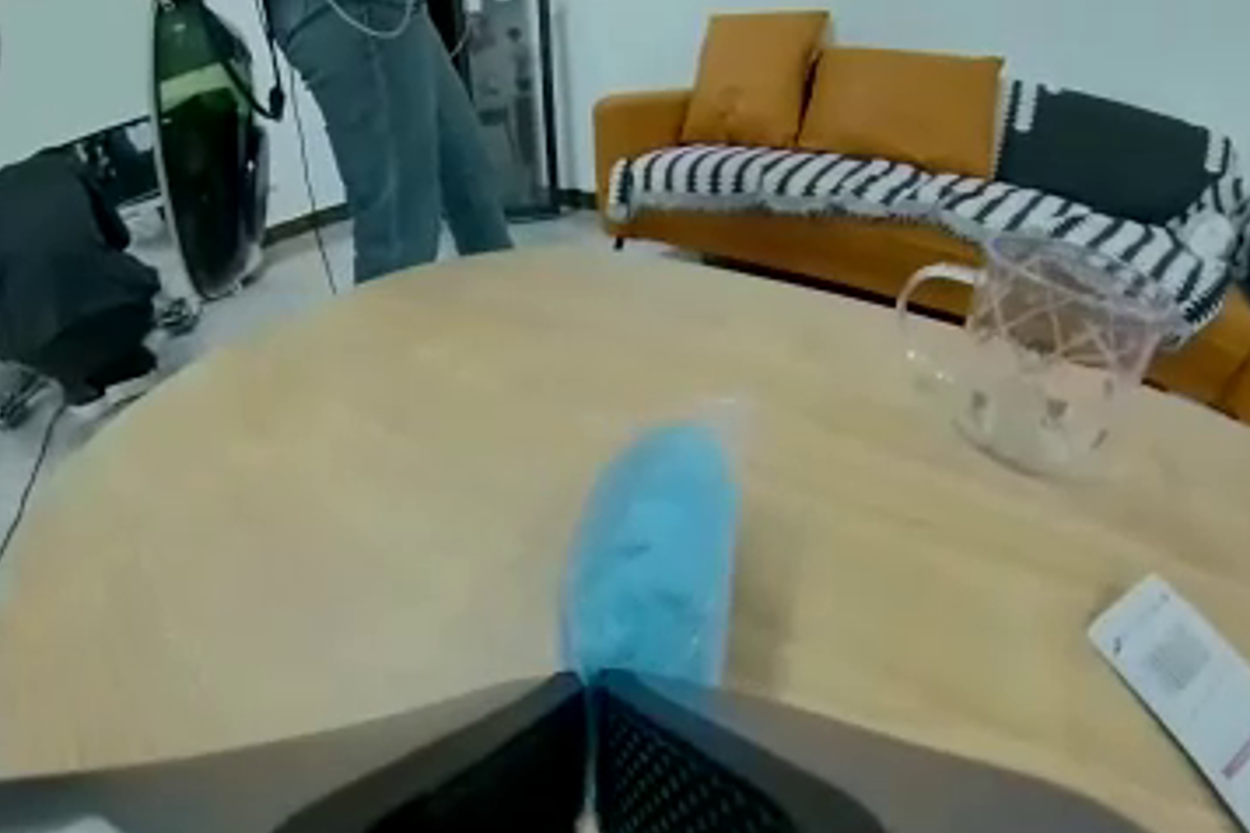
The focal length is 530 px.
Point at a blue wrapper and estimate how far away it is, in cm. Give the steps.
Position in the image: (653, 533)
Edges: (573, 545), (733, 558)
Apparent size = sqrt((733 - 573)^2 + (558 - 545)^2) = 161 px
Actual size ≈ 4.1 cm
Depth = focal length * actual size / apparent size = 530 * 4.1 / 161 = 13.5 cm
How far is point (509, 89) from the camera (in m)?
2.023
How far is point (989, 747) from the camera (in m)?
0.121
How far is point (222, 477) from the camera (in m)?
0.236
